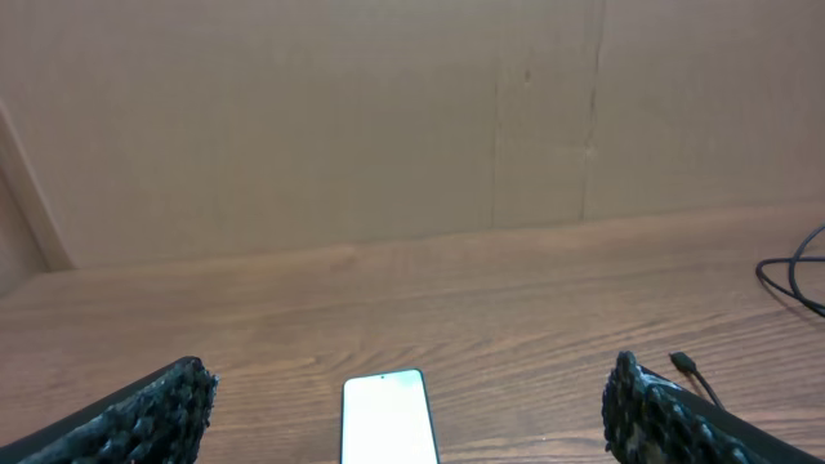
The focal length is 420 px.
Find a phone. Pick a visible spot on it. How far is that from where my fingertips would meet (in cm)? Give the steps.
Where the fingertips would meet: at (409, 381), depth ≈ 9.5 cm
Phone: at (388, 436), depth ≈ 33.6 cm
Ahead = object depth − fingertip depth = 33.6 − 9.5 = 24.1 cm
Right of the fingertips ≈ -1.9 cm
Down from the fingertips ≈ 13.0 cm
Distance = √(ahead² + right² + down²) = √(24.1² + (-1.9)² + 13.0²) = 27.4 cm
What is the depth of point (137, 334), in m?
0.498
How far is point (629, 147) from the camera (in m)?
0.639
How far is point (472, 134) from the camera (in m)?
0.616
